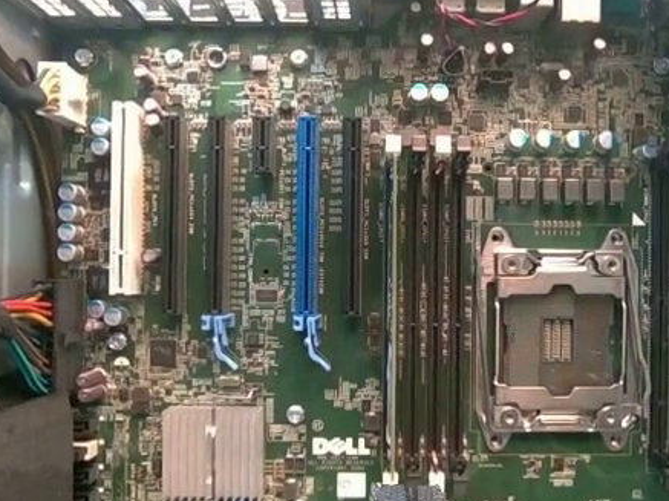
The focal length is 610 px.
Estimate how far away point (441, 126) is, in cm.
28.4
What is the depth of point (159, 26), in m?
0.28
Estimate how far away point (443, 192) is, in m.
0.28
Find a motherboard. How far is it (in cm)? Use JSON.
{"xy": [424, 252], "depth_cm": 28.2}
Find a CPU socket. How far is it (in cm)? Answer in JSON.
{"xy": [554, 371], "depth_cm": 28.1}
